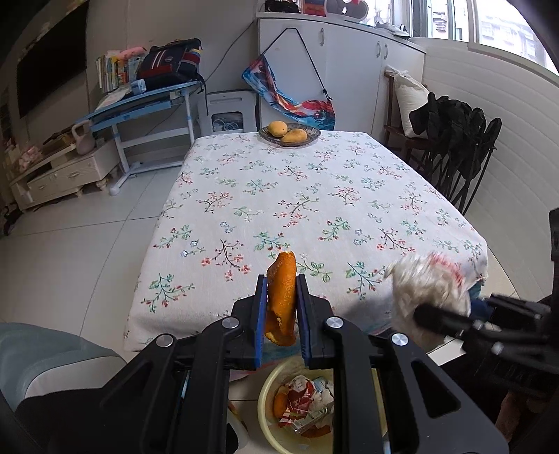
<question>What distance separates the spot at (196, 104) from the curled orange peel at (281, 297) (mm)?</question>
<answer>1405</answer>
<question>What depth does the camera see the curled orange peel at (281, 297) at (mm)?</question>
<answer>104</answer>
<question>Are the camera and the spot at (196, 104) separated by more than 2000 millimetres? Yes or no?</question>
<answer>No.</answer>
<question>Looking at this photo, what's the depth of the spot at (203, 247) (mm)?</question>
<answer>234</answer>
<question>Does the gap between the lens and the spot at (407, 167) exceed 800 millimetres? Yes or no?</question>
<answer>No.</answer>
<question>what is distance of the spot at (217, 143) to the camera
(Unit: mm)</question>
<answer>479</answer>
